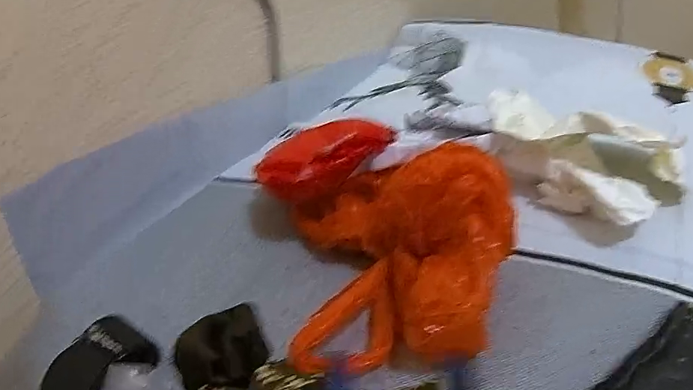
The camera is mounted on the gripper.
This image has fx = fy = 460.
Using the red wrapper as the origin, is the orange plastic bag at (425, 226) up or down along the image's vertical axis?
Down.
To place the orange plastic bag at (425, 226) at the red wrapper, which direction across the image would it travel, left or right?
Left.
